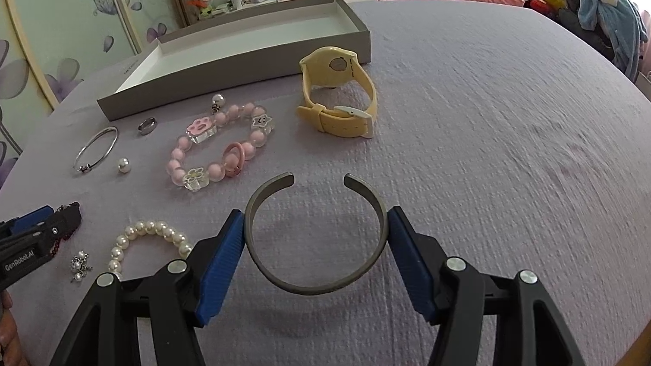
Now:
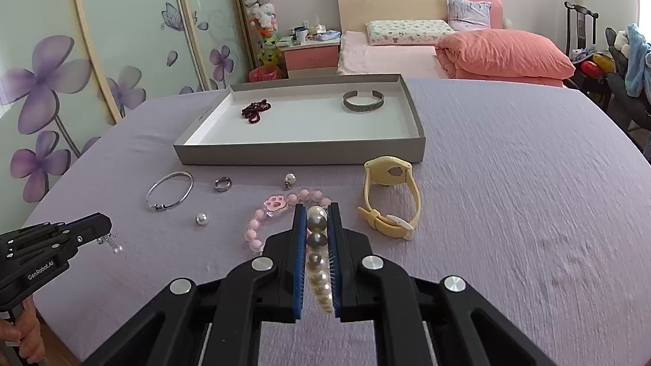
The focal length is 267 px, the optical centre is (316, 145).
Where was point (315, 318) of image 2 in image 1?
[259, 256]
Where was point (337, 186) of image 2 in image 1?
[272, 98]
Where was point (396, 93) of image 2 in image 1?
[334, 13]
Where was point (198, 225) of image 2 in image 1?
[121, 174]
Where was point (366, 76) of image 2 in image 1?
[298, 1]
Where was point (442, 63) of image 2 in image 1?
hidden
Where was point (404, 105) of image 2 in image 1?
[343, 19]
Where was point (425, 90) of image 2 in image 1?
[365, 9]
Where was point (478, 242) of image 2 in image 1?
[458, 131]
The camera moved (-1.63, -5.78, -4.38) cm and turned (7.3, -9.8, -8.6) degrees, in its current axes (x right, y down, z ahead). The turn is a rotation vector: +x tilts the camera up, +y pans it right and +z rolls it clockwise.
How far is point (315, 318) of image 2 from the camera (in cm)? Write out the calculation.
Same point in image 1: (259, 256)
Lens distortion: too large to triangulate
Depth by eye ≈ 16.6 cm
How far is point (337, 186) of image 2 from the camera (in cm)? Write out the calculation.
Same point in image 1: (272, 98)
Lens distortion: small
With the camera's turn undone = (272, 98) rotated by (-7.3, 9.8, 8.6) degrees = (323, 130)
Disparity in y = 130 − 186 = -56 px
Pixels from centre = 130 − 145 = -15 px
Depth = (focal length × move down − pixels from centre × move ahead) ÷ disparity = (267 × (-5.78) − (-15) × (-4.38)) ÷ (-56) = (-1543.26 − 65.7) ÷ (-56) = -1608.96 ÷ (-56) = 28.7 cm
